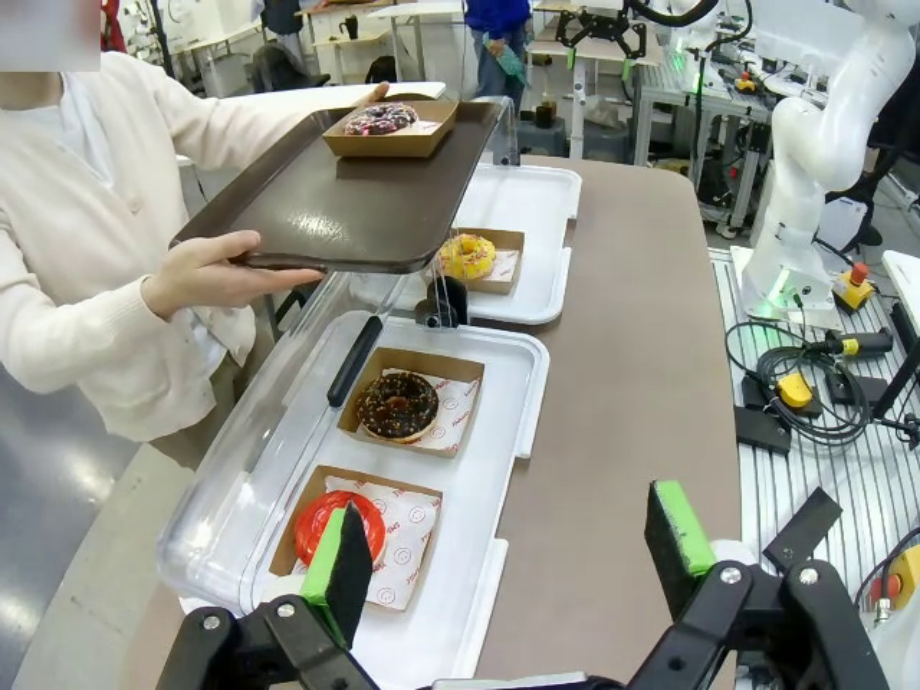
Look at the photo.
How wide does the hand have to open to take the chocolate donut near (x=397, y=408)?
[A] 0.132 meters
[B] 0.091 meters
B
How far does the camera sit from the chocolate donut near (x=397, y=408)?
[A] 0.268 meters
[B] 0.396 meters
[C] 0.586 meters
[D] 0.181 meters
C
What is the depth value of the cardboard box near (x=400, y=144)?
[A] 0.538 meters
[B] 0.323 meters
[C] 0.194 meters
A
